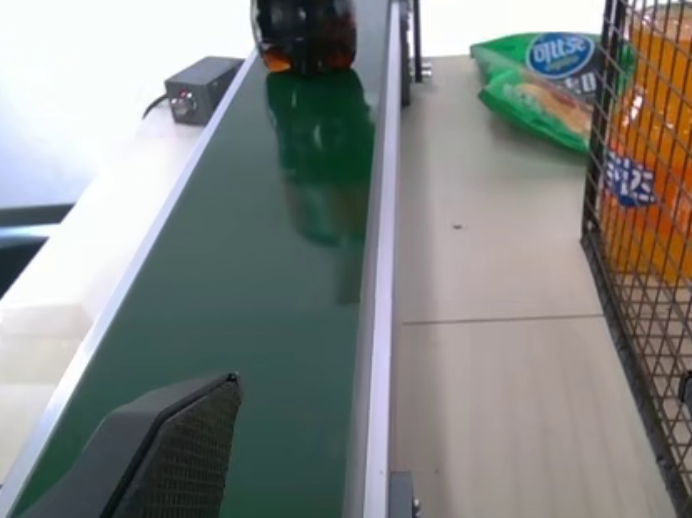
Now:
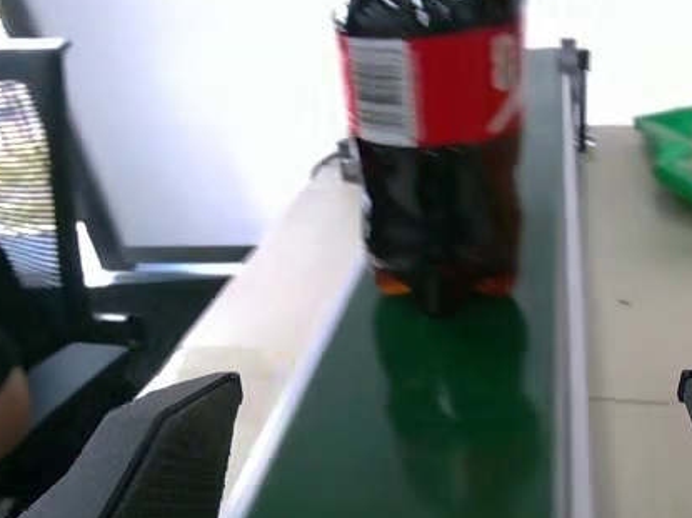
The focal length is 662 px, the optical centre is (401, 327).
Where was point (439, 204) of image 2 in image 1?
moved
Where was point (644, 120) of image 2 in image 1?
[478, 48]
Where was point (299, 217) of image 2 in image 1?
[128, 163]
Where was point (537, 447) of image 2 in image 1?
[341, 366]
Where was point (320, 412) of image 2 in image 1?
[121, 354]
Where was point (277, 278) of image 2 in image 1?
[105, 229]
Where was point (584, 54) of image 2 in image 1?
out of view
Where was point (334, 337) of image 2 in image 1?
[140, 278]
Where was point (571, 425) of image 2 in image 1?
[375, 342]
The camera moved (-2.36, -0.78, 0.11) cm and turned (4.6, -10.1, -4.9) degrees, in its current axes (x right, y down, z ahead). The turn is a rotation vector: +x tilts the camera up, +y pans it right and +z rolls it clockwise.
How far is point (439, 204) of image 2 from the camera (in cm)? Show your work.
In image 1: it moved, so can't triangulate
Depth by eye ≈ 22.9 cm
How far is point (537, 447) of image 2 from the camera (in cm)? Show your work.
In image 1: (341, 366)
Lens distortion: small
With the camera's turn undone = (341, 366) rotated by (-4.6, 10.1, 4.9) degrees = (452, 419)
Disparity in x = 452 - 537 = -85 px
Pixels from centre = 452 - 401 = 51 px
Depth = (focal length · move right - pixels from centre · move ahead) / disparity = (662 · (-2.36) - 51 · 0.11) / (-85) = (-1562.32 - 5.61) / (-85) = -1567.93 / (-85) = 18.4 cm
